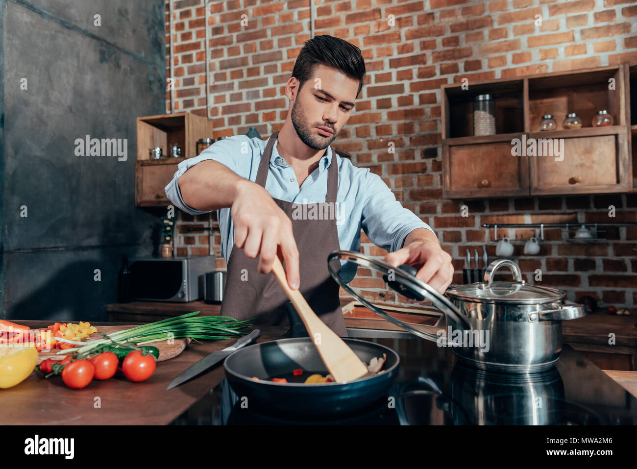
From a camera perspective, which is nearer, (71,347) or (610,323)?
(71,347)

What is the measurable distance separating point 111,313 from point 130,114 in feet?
4.62

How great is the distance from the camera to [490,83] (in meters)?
2.41

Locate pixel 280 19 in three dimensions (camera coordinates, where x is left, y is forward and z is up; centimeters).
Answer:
(27, 311, 154)

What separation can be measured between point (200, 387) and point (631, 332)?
2.03m

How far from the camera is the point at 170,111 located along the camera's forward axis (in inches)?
135

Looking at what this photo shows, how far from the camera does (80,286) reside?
8.89 feet

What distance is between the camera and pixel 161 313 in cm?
269

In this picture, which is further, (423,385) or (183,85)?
(183,85)

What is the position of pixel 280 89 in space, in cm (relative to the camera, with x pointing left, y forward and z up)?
(27, 310, 103)

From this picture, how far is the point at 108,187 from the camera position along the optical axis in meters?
2.93

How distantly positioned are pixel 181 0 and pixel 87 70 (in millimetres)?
1082

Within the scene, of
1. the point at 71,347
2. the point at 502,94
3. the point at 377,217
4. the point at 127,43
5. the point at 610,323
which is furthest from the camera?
the point at 127,43

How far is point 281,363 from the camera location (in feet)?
2.94

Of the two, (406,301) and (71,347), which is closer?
(71,347)

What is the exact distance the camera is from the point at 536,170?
2.29 m

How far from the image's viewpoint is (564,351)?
42.5 inches

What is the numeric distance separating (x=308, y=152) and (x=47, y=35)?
1.86m

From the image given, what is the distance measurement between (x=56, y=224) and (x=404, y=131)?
2.20 m

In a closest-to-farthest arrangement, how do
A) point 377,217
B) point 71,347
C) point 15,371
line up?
point 15,371 < point 71,347 < point 377,217

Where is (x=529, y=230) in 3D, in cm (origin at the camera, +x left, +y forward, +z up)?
(-126, 259, 3)

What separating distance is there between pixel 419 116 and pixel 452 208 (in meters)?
0.63

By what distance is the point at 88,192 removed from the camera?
109 inches
